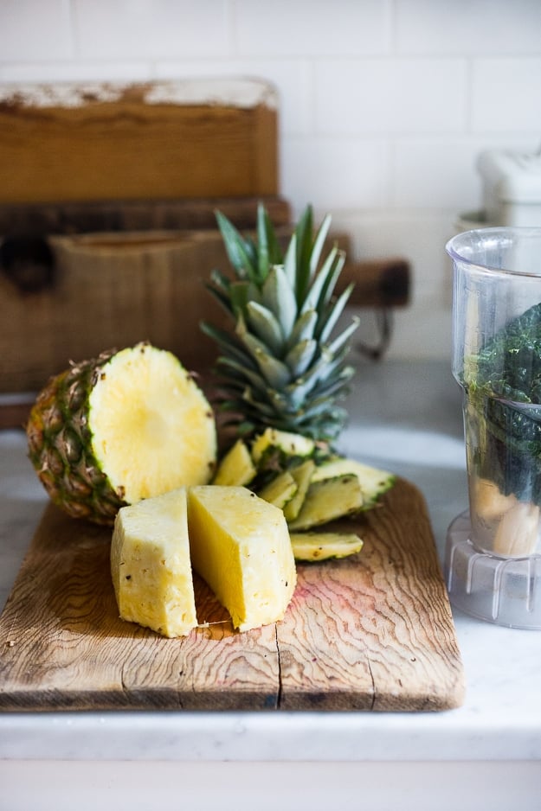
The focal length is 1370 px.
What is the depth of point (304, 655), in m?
0.77
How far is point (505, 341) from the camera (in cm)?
77.3
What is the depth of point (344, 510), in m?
0.88
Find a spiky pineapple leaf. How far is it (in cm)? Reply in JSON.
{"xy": [238, 248], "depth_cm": 94.4}
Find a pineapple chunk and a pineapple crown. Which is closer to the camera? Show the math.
Pineapple chunk: pixel (154, 564), depth ≈ 77.5 cm
Pineapple crown: pixel (281, 329), depth ≈ 92.4 cm
Comparison: 77.5 < 92.4
Closer: pineapple chunk
